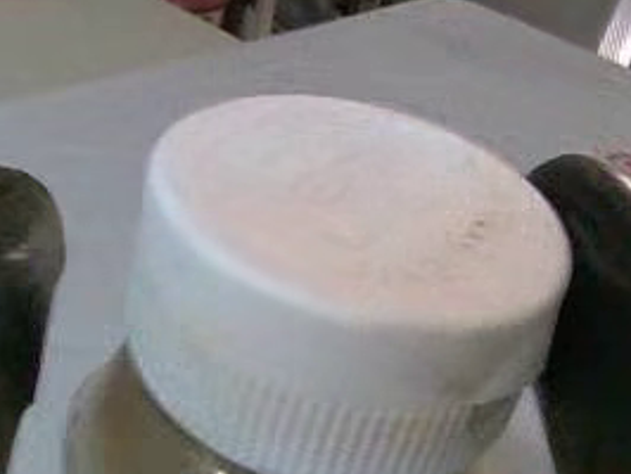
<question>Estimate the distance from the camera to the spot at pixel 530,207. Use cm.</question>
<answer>8.5 centimetres</answer>
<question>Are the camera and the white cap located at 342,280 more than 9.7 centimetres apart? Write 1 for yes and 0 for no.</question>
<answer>0</answer>
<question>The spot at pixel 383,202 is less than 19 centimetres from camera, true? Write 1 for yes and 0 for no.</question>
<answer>1</answer>
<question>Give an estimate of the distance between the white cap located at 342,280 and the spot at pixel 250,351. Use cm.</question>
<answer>0.9 centimetres</answer>
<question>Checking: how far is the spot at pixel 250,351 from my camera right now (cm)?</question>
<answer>7.1 centimetres</answer>
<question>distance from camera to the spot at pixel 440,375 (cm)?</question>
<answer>7.2 centimetres</answer>
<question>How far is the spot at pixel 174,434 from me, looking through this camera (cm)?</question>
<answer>8.0 centimetres</answer>
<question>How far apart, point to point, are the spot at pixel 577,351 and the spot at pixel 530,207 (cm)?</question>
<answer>1.3 centimetres</answer>
